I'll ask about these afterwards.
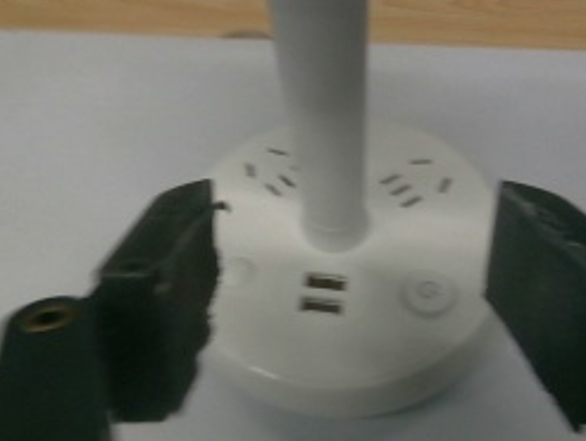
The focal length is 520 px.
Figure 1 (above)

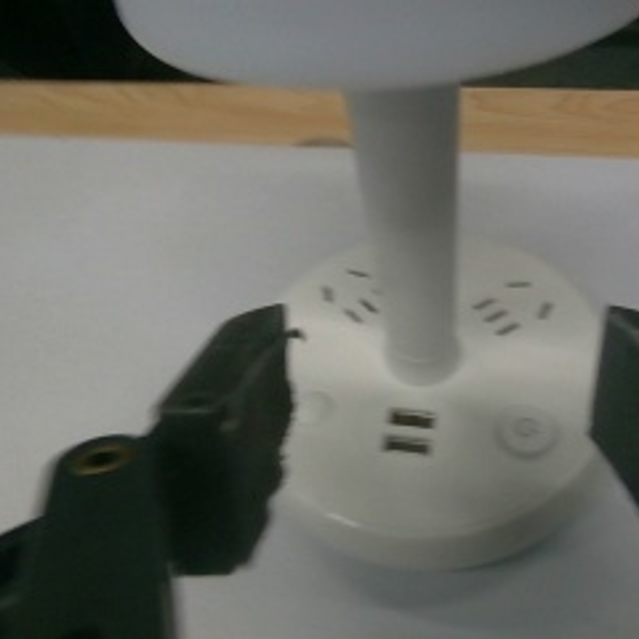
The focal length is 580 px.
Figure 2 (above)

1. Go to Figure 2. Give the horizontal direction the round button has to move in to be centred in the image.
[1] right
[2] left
2
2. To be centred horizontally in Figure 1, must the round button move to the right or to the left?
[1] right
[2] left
2
